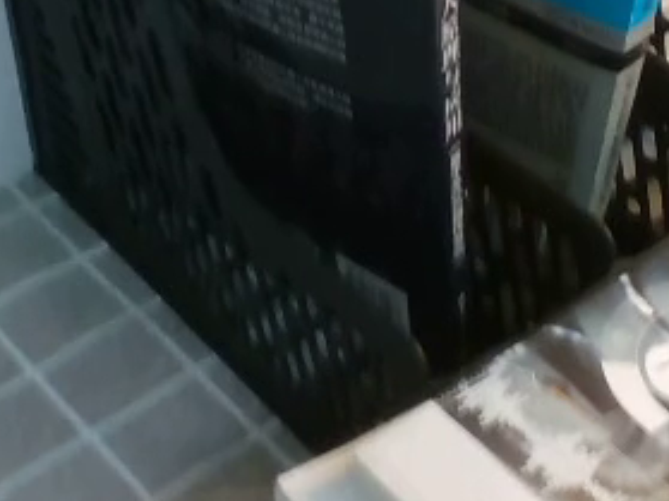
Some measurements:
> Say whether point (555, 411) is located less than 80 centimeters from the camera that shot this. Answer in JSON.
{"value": true}
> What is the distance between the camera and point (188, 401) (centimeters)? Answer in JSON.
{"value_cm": 56}
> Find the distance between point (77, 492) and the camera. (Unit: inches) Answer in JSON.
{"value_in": 21}
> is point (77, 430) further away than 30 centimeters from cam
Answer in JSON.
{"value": true}
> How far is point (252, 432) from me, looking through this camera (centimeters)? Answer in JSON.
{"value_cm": 55}
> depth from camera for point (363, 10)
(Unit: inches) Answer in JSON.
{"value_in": 17}
